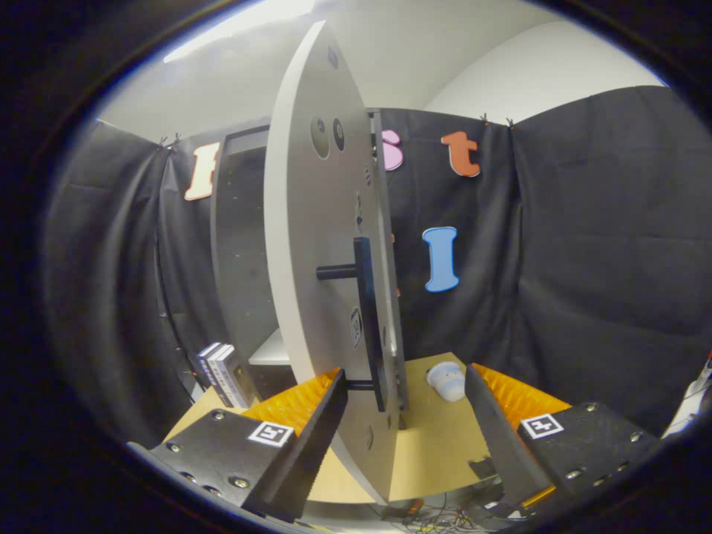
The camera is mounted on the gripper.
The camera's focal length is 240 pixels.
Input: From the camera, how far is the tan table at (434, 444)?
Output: 451 mm
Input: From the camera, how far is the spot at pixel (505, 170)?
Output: 940 mm
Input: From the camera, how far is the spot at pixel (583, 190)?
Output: 584 mm
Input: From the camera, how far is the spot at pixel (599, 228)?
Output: 533 mm
